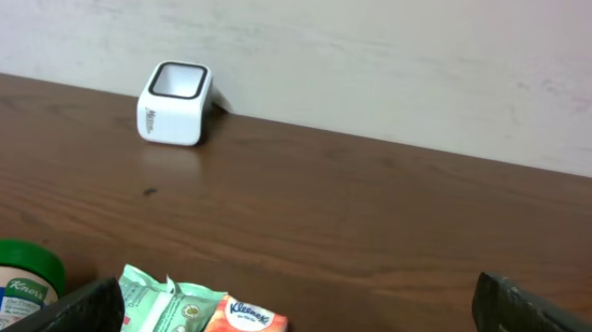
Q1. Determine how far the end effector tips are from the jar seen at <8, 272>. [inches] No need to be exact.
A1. ~8 inches

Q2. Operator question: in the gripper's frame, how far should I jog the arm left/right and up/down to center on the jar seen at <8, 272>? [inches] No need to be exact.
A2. left 7 inches and down 3 inches

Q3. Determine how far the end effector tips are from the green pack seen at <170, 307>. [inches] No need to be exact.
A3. ~7 inches

